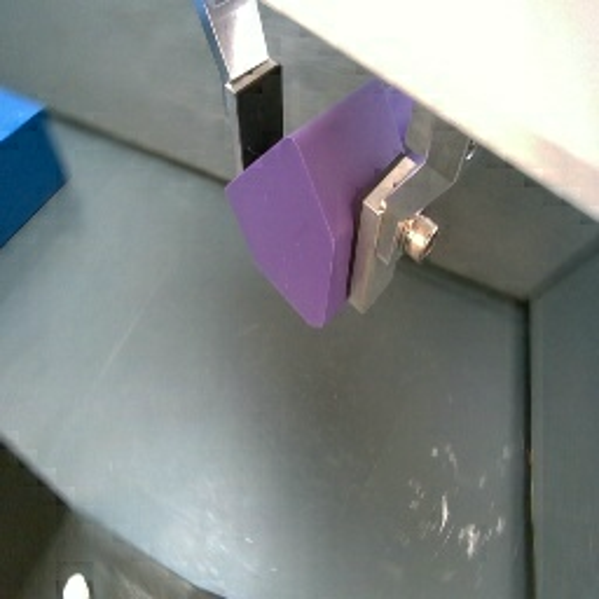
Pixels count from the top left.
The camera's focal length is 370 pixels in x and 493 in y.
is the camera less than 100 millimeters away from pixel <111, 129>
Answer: no
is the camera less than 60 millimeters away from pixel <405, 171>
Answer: no
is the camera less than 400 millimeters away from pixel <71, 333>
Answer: yes
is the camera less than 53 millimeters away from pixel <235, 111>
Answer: no
